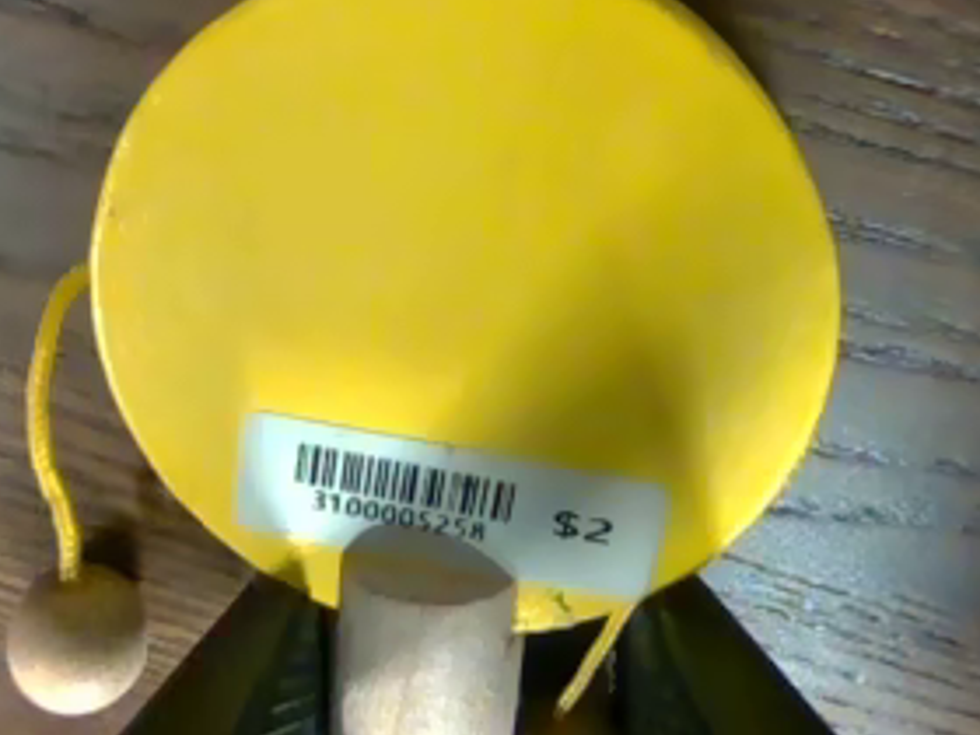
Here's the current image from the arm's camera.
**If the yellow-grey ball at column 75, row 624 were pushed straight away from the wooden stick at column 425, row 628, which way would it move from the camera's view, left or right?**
left

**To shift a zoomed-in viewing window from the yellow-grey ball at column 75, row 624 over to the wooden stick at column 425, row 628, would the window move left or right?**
right

